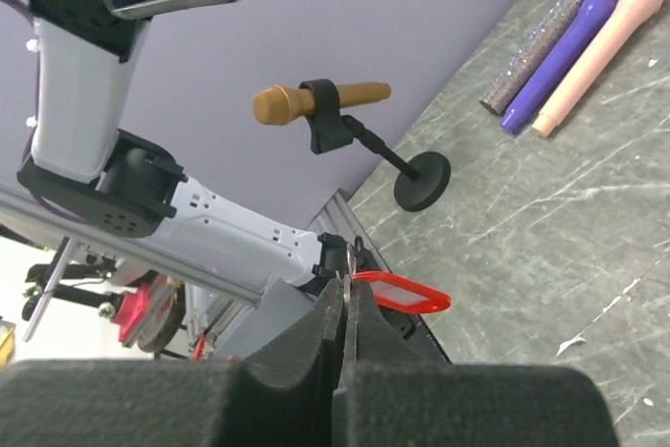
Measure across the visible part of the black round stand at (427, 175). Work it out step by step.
Physical size ≈ 10.9 cm
Edge pixels: (402, 209), (442, 155)
Apparent size = √((442 − 402)² + (209 − 155)²) = 67 px
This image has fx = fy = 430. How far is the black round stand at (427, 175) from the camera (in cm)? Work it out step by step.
Depth = focal length × physical size ÷ apparent size = 430 × 10.9 ÷ 67 = 70.0 cm
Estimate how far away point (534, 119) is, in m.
0.61
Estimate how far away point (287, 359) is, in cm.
7.8
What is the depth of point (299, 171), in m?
0.83
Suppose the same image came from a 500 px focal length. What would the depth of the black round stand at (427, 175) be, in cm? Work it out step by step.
Depth = focal length × physical size ÷ apparent size = 500 × 10.9 ÷ 67 = 81.3 cm
